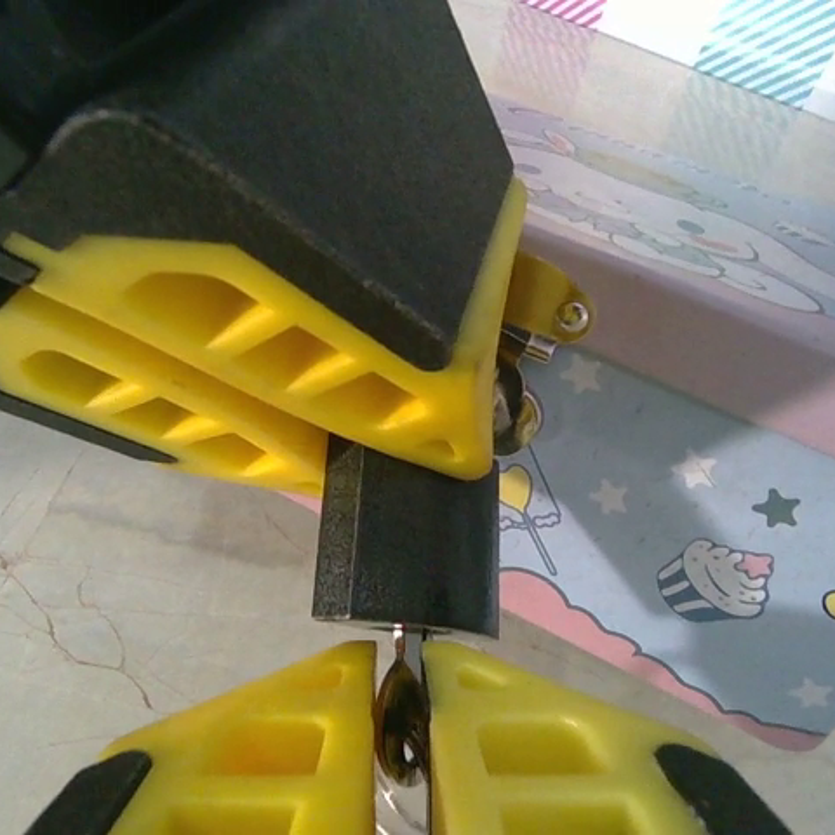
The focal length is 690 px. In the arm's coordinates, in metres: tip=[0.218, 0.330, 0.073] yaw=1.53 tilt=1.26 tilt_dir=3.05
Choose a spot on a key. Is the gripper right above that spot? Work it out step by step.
Key: at (397, 719)
Where the gripper would land: (401, 677)
Offset right in the image ≈ -0.001 m
Offset up in the image ≈ -0.006 m
Image right, in the arm's axes = (cos(yaw), sin(yaw)) = (cos(1.53), sin(1.53)) = (0.041, 0.999)
Image up, in the arm's axes = (-sin(yaw), cos(yaw)) = (-0.999, 0.041)
Move = offset right × image right + offset up × image up = -0.001 × (0.041, 0.999) + (-0.006) × (-0.999, 0.041) = (0.006, -0.001) m
Target = tip + move = (0.218, 0.330) + (0.006, -0.001) = (0.224, 0.329) m
Distance to move = √(0.006² + (-0.001)²) = 0.006 m
Lined up (within 0.02 m)? 0.006 < 0.02, so yes
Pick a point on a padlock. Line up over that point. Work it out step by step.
Padlock: at (406, 538)
Where the gripper would land: (401, 677)
Offset right in the image ≈ -0.002 m
Offset up in the image ≈ 0.011 m
Image right, in the arm's axes = (cos(yaw), sin(yaw)) = (cos(1.53), sin(1.53)) = (0.041, 0.999)
Image up, in the arm's axes = (-sin(yaw), cos(yaw)) = (-0.999, 0.041)
Move = offset right × image right + offset up × image up = -0.002 × (0.041, 0.999) + 0.011 × (-0.999, 0.041) = (-0.011, -0.002) m
Target = tip + move = (0.218, 0.330) + (-0.011, -0.002) = (0.207, 0.328) m
Distance to move = √((-0.011)² + (-0.002)²) = 0.011 m
Lined up to begin with (within 0.02 m)? 0.011 < 0.02, so yes
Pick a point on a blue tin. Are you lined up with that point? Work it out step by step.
Blue tin: at (747, 505)
Where the gripper would land: (401, 677)
Offset right in the image ≈ 0.057 m
Offset up in the image ≈ 0.029 m
Image right, in the arm's axes = (cos(yaw), sin(yaw)) = (cos(1.53), sin(1.53)) = (0.041, 0.999)
Image up, in the arm's axes = (-sin(yaw), cos(yaw)) = (-0.999, 0.041)
Move = offset right × image right + offset up × image up = 0.057 × (0.041, 0.999) + 0.029 × (-0.999, 0.041) = (-0.027, 0.058) m
Target = tip + move = (0.218, 0.330) + (-0.027, 0.058) = (0.191, 0.388) m
Distance to move = √((-0.027)² + 0.058²) = 0.064 m
Lined up (within 0.02 m)? 0.064 ≥ 0.02, so no
